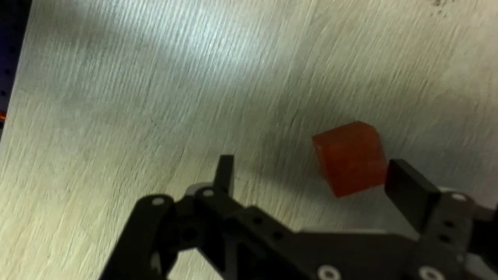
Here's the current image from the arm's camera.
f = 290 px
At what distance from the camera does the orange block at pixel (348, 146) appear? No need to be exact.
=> That's 19 centimeters.
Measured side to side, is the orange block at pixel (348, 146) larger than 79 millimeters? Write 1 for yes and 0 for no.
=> 0
